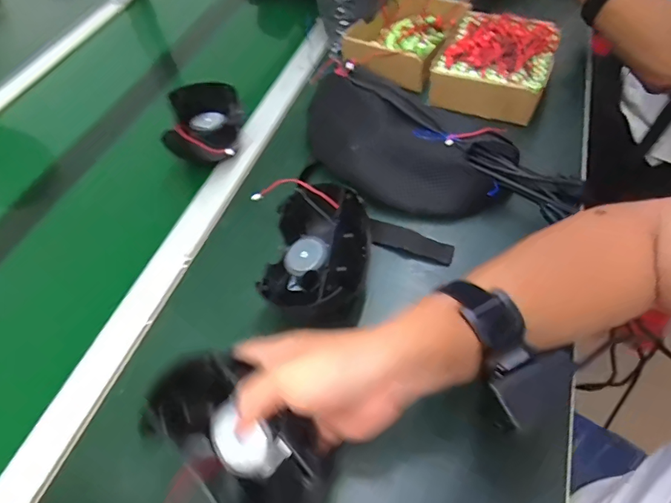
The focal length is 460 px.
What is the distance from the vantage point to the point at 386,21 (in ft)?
2.35

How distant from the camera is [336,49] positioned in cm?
71.1

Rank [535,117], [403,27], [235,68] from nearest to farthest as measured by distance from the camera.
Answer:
[535,117] → [403,27] → [235,68]

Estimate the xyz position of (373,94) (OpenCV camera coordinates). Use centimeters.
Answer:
(4.4, -18.2, 53.4)

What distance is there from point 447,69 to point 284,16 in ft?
1.31

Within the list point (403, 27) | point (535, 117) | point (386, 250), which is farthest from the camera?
point (403, 27)

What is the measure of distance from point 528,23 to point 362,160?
0.984 ft

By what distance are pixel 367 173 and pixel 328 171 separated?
64mm

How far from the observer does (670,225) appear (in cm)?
32.6

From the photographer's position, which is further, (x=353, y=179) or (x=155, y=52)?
(x=155, y=52)

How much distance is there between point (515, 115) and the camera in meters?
0.58

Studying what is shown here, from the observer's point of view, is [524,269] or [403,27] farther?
[403,27]

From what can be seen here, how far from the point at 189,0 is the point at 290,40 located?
525 millimetres

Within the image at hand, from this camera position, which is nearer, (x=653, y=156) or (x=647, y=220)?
(x=647, y=220)

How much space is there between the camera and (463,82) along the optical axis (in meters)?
0.58

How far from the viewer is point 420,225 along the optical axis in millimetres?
527

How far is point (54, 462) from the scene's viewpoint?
383 millimetres

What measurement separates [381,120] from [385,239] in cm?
13.6

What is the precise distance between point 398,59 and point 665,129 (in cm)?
44.0

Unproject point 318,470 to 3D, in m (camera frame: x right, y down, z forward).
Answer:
(-0.013, 0.165, 0.347)

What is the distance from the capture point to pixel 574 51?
637 millimetres

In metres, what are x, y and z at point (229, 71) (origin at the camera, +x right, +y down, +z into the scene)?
(-0.220, -0.376, 0.959)

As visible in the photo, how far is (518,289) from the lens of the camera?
349 mm
